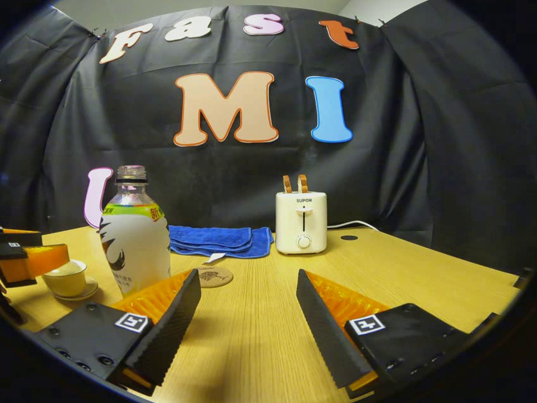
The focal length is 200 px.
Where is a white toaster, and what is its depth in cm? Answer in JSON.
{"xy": [299, 206], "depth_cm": 49.6}
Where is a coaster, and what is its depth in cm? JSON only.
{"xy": [215, 276], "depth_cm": 38.4}
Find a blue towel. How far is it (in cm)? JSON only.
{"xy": [263, 236], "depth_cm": 67.8}
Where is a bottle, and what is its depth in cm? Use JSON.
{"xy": [134, 231], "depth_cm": 14.4}
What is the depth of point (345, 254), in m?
0.475
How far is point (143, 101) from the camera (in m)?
0.701
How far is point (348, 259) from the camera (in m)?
0.438
